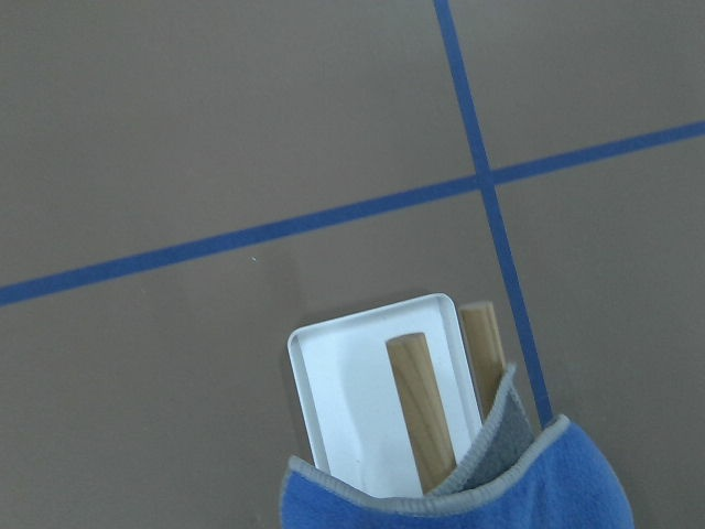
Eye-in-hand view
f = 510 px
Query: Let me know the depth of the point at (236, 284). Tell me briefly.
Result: The range from the camera to the point at (236, 284) is 0.360 m.
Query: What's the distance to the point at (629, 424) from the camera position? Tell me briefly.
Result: The range from the camera to the point at (629, 424) is 0.402 m.
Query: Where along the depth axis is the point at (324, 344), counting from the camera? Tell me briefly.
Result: In this image, the depth of the point at (324, 344) is roughly 0.360 m.
